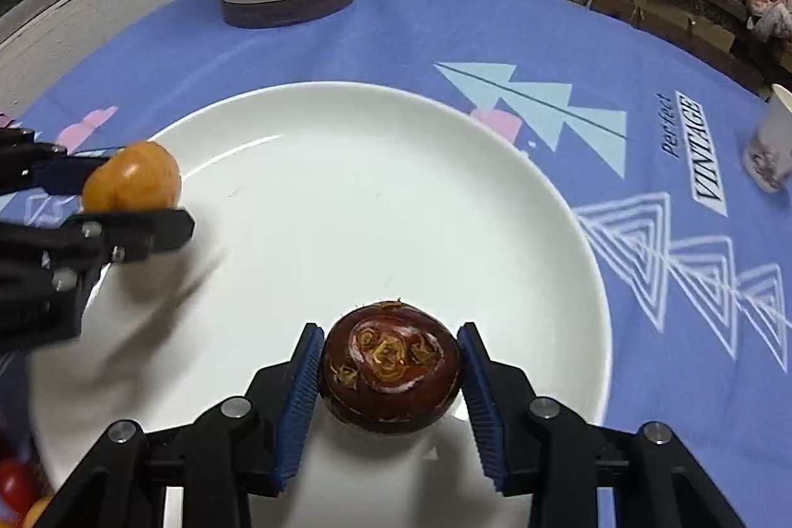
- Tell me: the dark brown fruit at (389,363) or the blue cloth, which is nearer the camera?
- the dark brown fruit
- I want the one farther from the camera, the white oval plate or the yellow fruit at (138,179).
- the white oval plate
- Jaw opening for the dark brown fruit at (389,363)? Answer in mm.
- ~39 mm
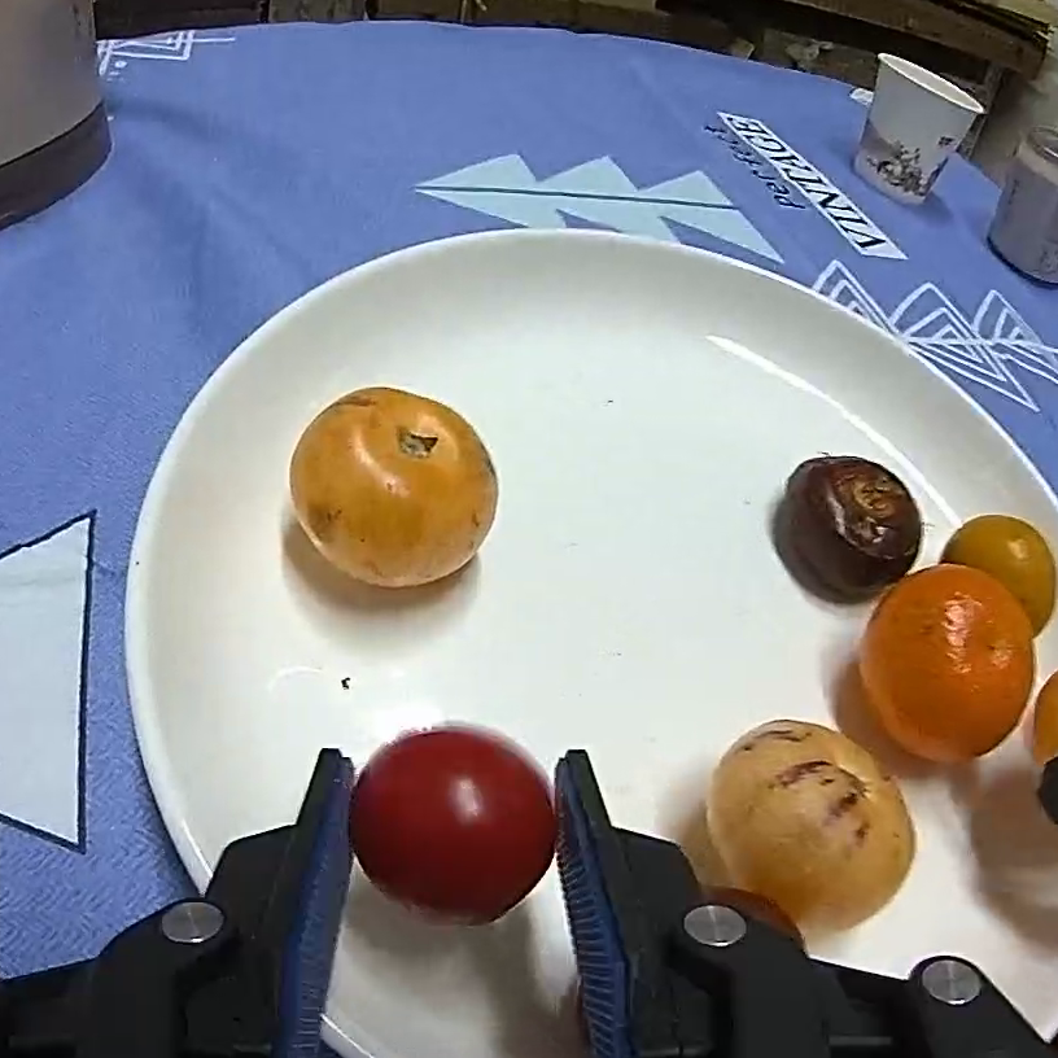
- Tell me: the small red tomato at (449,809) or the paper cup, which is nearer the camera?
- the small red tomato
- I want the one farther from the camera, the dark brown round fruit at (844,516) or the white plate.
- the white plate
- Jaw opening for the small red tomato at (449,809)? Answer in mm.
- ~30 mm
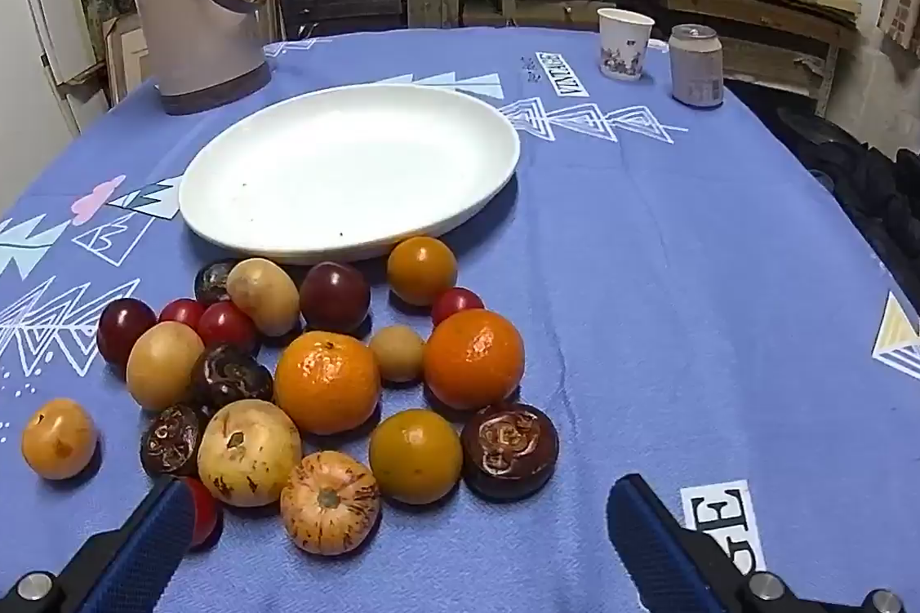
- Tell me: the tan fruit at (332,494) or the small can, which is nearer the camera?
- the tan fruit
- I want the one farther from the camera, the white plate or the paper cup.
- the paper cup
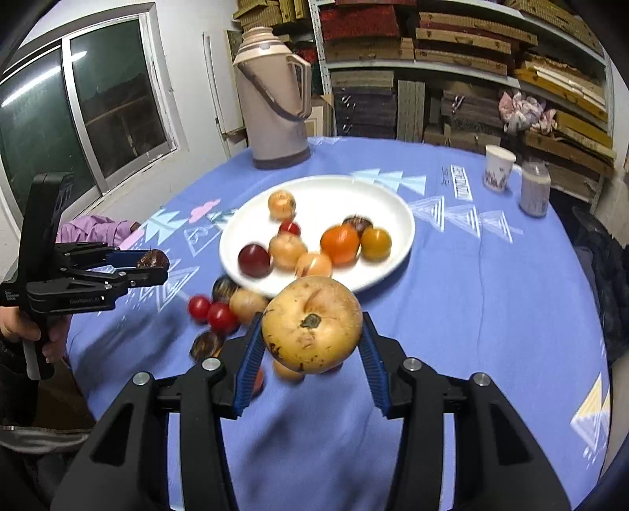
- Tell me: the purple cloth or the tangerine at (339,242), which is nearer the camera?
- the tangerine
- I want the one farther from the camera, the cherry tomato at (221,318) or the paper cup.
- the paper cup
